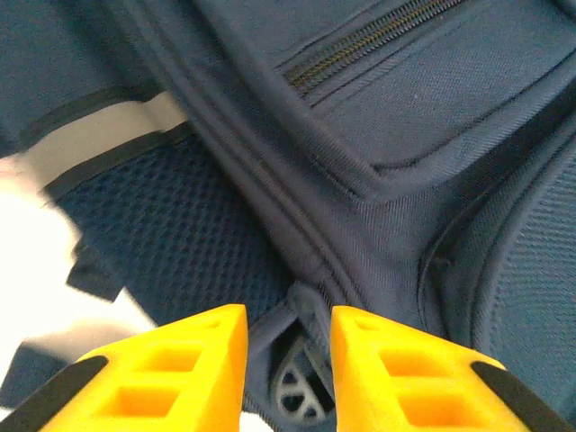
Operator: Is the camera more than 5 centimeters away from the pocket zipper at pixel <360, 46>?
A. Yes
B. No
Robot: A
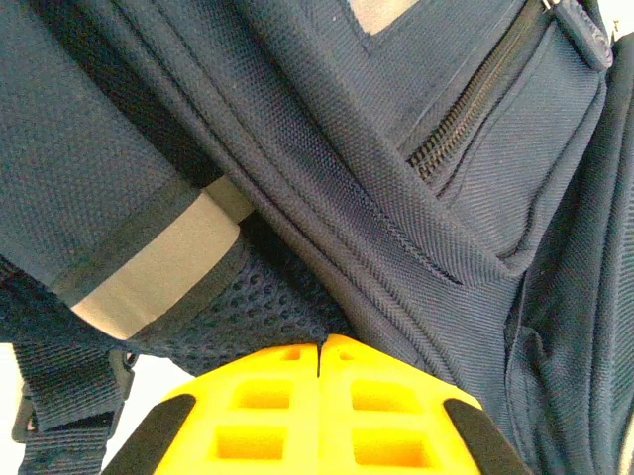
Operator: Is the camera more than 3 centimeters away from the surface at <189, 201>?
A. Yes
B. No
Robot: A
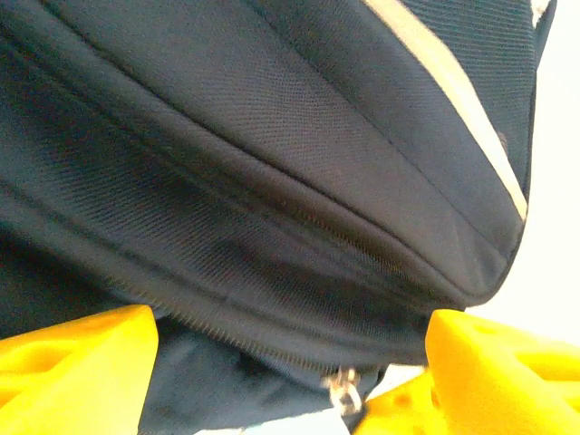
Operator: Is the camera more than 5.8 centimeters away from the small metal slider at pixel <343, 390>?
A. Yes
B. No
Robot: A
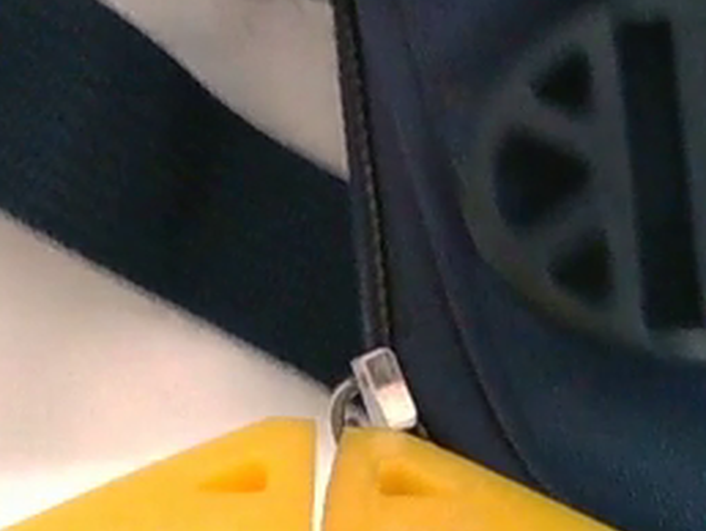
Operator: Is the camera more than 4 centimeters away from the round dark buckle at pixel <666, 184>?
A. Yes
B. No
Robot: A
